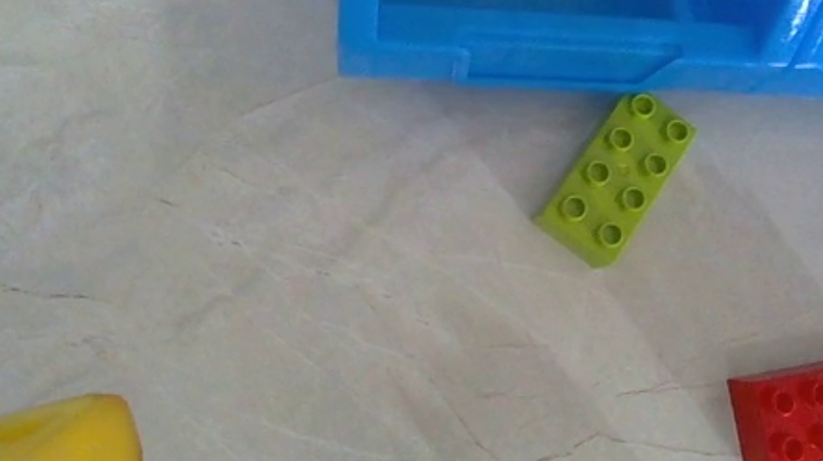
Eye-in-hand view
**Question:** In a 1x2 grid whose cells are indexed by increasing x, which cell contains the lime green lego at x=601, y=202, column 0 or column 1?
**Answer:** column 1

**Question:** Which way should the gripper drift, left or right, to bump into the lime green lego at x=601, y=202?
**Answer:** right

